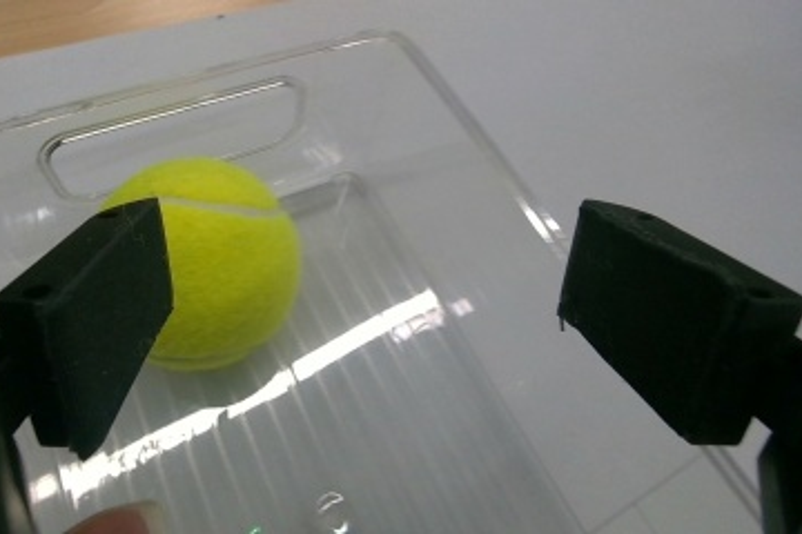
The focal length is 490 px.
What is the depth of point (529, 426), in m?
0.18
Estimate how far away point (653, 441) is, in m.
0.19
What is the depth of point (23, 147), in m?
0.21
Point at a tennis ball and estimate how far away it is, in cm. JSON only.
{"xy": [232, 243], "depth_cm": 13.5}
